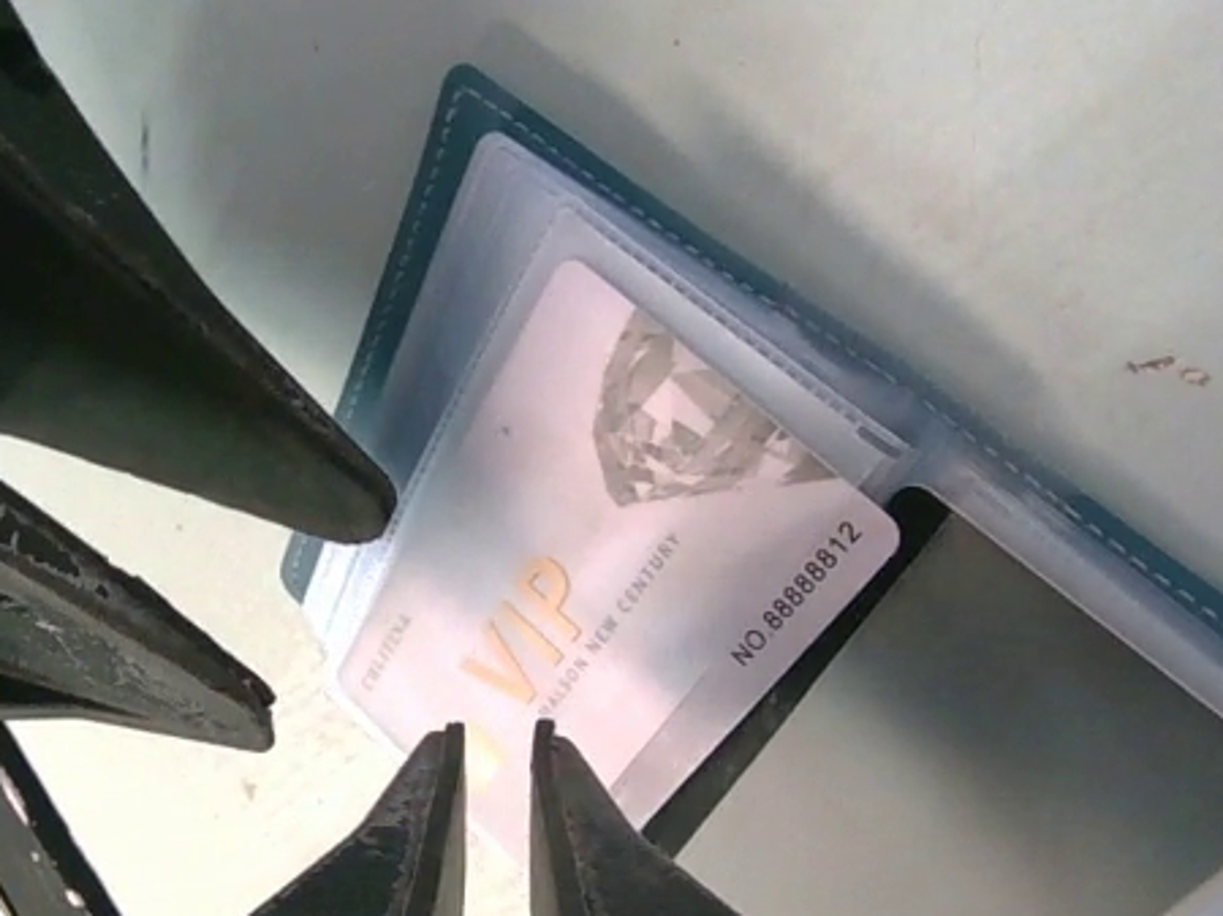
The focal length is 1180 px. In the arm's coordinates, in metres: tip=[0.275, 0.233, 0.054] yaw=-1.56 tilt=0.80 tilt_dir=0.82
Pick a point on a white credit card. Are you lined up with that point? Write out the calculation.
White credit card: at (637, 547)
Going straight down, the gripper lands at: (594, 693)
Error right in the image ≈ 0.005 m
Error up in the image ≈ 0.023 m
Image right, in the arm's axes = (cos(yaw), sin(yaw)) = (cos(-1.56), sin(-1.56)) = (0.011, -1.000)
Image up, in the arm's axes = (-sin(yaw), cos(yaw)) = (1.000, 0.011)
Move = error right × image right + error up × image up = 0.005 × (0.011, -1.000) + 0.023 × (1.000, 0.011) = (0.023, -0.005) m
Target = tip + move = (0.275, 0.233) + (0.023, -0.005) = (0.298, 0.228) m
Length of the move = √(0.023² + (-0.005)²) = 0.024 m
Lined up (within 0.02 m)? 0.024 ≥ 0.02, so no
